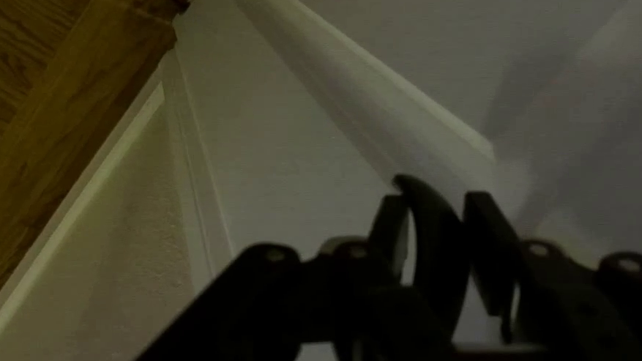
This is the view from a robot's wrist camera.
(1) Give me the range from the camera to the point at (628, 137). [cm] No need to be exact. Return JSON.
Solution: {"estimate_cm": 22}
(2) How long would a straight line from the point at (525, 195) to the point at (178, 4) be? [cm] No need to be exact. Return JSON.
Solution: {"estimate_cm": 80}
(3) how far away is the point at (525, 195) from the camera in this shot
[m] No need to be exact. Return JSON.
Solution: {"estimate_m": 0.25}
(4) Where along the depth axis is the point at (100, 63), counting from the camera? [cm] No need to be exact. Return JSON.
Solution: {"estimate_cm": 94}
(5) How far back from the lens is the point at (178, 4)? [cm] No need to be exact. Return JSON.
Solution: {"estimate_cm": 91}
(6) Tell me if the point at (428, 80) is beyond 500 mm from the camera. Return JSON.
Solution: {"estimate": false}
